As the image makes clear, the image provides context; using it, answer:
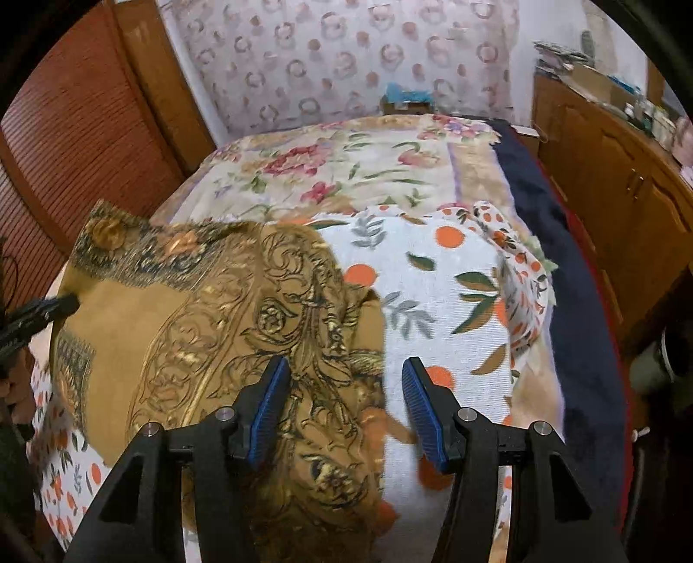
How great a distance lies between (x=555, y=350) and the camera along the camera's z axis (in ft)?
1.095

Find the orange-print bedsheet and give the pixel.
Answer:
(446, 303)

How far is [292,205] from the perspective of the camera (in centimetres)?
69.5

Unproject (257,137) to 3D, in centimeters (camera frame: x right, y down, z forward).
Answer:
(-44.2, -80.9, 114.0)

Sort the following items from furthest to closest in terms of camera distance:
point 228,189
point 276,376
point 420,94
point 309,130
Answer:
1. point 420,94
2. point 309,130
3. point 228,189
4. point 276,376

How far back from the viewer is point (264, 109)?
161.2 cm

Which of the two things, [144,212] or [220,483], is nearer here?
[220,483]

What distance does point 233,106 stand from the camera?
62.80 inches

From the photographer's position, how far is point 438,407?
0.080 m

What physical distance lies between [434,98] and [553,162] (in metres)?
0.875

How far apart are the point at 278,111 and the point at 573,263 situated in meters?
2.041

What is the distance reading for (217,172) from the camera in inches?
38.78

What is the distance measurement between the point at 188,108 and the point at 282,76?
0.690m

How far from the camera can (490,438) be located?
61 mm

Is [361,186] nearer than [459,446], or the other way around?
[459,446]

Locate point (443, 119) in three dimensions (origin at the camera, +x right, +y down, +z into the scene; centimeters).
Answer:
(42.6, -75.2, 90.5)

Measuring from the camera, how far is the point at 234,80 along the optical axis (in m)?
1.398

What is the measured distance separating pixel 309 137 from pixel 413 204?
0.718 m
